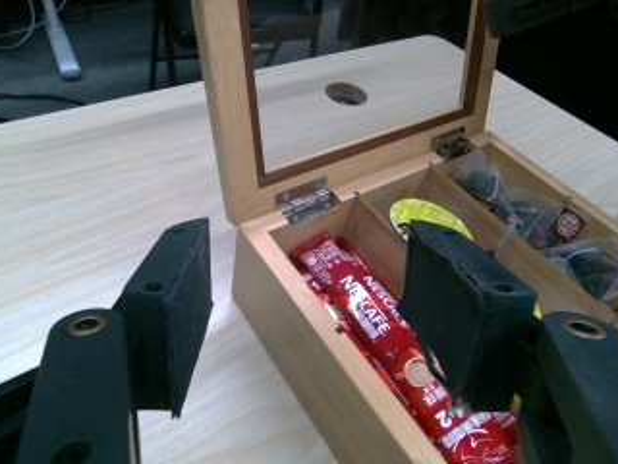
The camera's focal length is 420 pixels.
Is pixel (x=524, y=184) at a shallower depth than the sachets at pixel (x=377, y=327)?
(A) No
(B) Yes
A
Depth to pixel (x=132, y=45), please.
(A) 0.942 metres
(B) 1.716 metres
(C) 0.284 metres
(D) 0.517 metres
B
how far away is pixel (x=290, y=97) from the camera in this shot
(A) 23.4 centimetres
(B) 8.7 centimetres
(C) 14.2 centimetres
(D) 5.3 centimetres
A
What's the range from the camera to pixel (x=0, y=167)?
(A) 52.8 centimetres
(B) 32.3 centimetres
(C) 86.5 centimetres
B
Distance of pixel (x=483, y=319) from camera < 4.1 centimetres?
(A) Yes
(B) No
B
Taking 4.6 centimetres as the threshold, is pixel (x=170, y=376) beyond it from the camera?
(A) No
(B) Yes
B
